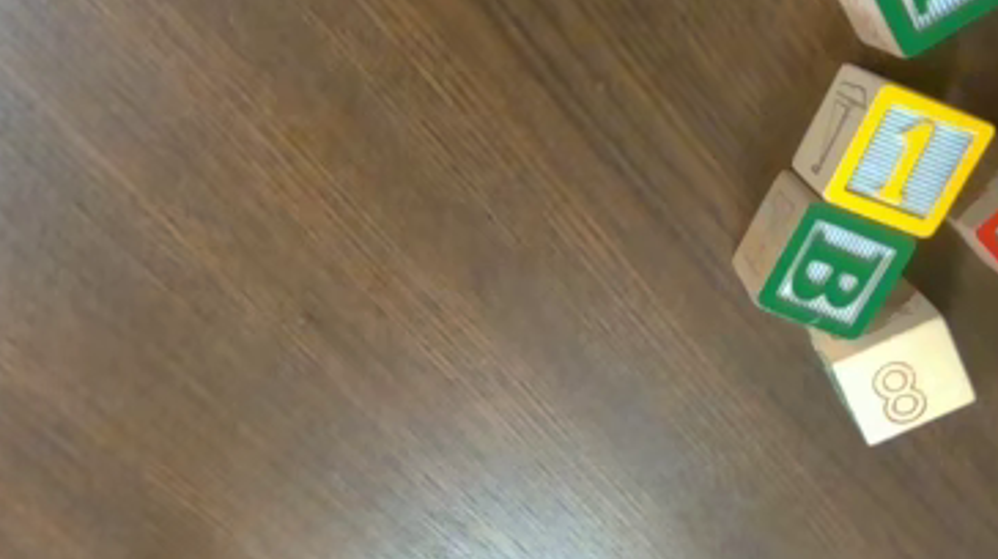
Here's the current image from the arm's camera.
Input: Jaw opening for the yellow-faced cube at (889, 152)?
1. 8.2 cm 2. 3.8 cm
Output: 2. 3.8 cm
